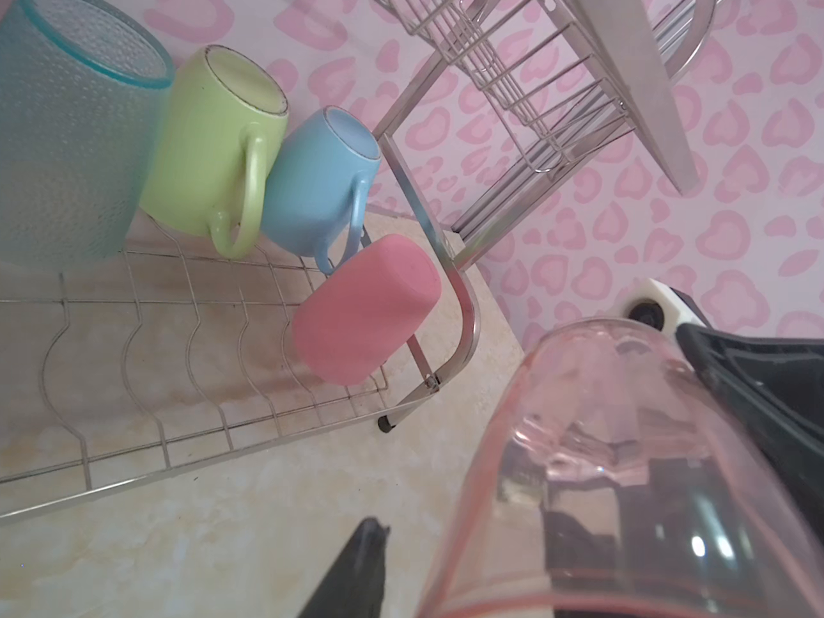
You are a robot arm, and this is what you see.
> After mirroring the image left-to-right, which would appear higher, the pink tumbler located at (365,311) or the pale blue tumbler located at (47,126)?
the pale blue tumbler
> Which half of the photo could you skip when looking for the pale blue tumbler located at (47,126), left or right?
right
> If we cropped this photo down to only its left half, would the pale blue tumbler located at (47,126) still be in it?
yes
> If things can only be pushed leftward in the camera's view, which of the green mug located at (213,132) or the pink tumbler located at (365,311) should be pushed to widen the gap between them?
the green mug
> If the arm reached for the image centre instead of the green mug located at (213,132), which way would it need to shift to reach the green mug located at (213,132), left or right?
left
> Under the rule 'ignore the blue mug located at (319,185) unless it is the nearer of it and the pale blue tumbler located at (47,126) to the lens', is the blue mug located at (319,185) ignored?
yes
